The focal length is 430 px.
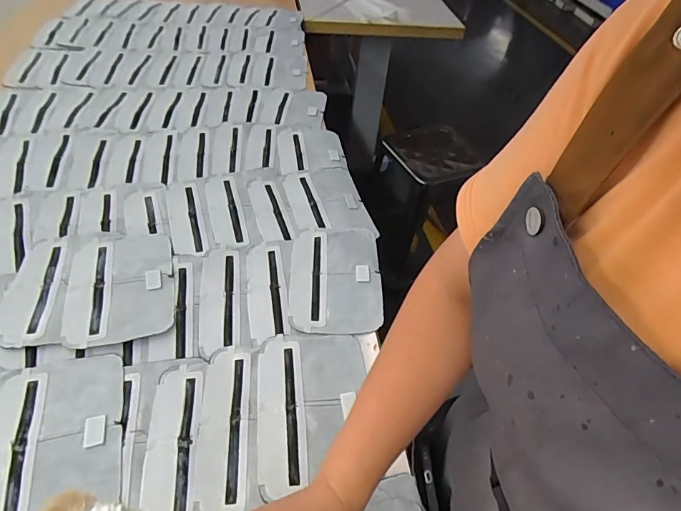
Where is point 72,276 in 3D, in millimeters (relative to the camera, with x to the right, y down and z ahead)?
(-361, 28, 589)

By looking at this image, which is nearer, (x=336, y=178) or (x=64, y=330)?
(x=64, y=330)

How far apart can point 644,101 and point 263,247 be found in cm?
54.2

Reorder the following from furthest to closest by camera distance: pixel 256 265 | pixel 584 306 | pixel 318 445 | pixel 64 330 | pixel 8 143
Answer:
1. pixel 8 143
2. pixel 256 265
3. pixel 64 330
4. pixel 318 445
5. pixel 584 306

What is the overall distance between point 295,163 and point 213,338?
1.249 ft

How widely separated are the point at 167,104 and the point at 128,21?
0.48 metres

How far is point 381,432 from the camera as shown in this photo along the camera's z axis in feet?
1.15

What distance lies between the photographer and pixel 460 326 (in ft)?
1.16

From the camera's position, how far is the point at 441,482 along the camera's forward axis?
0.44m

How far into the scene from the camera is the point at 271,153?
828 millimetres

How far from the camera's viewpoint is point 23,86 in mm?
923

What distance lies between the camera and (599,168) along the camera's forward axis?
7.97 inches

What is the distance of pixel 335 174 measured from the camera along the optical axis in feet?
2.62

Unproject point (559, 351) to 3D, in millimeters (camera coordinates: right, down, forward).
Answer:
(96, 42, 190)

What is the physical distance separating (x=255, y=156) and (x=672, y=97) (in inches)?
28.85

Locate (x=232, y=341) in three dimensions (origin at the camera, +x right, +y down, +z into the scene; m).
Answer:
(-0.138, 0.108, 0.553)

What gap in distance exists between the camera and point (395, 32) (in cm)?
143.8

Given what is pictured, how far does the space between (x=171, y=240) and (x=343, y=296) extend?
0.28 metres

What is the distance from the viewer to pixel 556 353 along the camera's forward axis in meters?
0.19

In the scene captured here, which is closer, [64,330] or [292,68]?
[64,330]

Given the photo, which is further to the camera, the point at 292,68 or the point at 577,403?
the point at 292,68

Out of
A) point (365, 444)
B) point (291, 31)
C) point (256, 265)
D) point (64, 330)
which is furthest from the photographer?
point (291, 31)

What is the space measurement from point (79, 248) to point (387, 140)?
945 millimetres
